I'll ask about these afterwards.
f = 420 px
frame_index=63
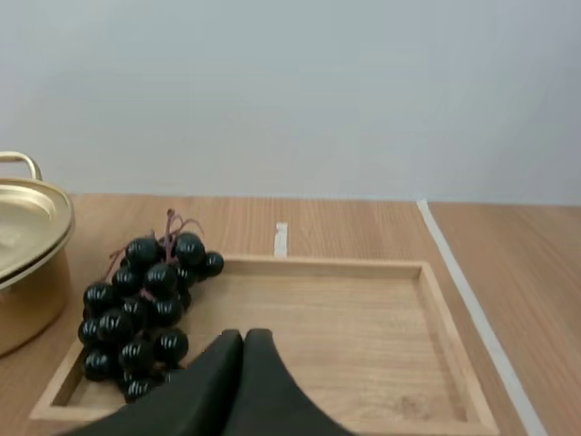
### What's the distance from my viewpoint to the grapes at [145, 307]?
26.9 centimeters

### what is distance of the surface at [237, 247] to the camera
41.1 centimeters

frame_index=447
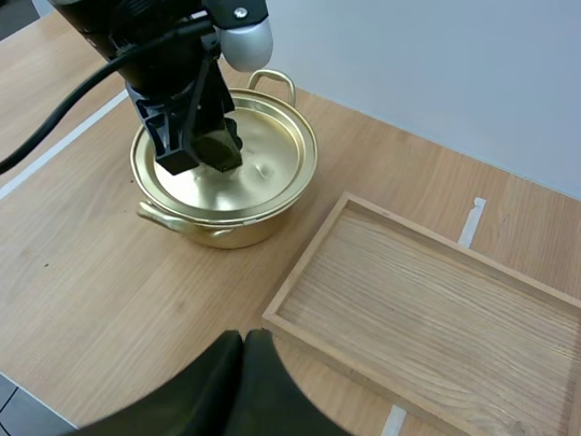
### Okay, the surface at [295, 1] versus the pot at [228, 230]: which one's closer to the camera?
the pot at [228, 230]

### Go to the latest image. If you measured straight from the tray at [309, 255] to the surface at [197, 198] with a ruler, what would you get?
11.2 centimeters

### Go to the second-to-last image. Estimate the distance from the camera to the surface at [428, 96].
43.5 centimeters

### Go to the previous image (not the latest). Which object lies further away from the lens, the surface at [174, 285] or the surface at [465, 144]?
the surface at [465, 144]

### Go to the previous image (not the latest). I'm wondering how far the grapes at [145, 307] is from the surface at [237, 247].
15.0 centimeters

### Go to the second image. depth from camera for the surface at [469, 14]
39.1 centimeters

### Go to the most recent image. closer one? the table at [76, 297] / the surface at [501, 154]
the table at [76, 297]

